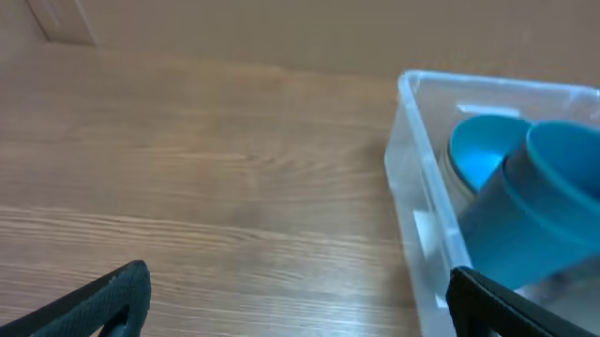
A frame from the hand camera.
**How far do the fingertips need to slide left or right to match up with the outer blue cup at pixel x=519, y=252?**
right: 16.7 cm

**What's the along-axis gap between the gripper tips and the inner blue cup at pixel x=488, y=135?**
32.0 cm

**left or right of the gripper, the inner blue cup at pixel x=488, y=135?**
right

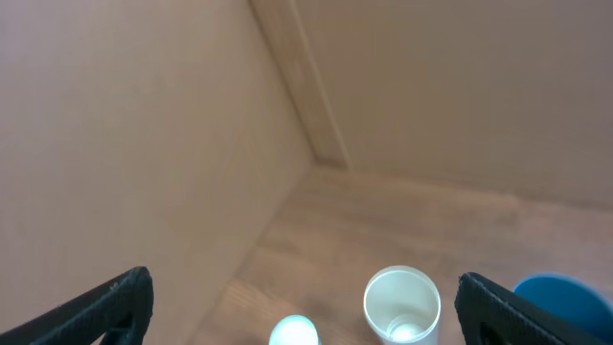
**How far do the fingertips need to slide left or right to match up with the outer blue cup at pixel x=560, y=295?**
right: 29.5 cm

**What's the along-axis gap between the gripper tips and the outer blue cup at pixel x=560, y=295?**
18.9 cm

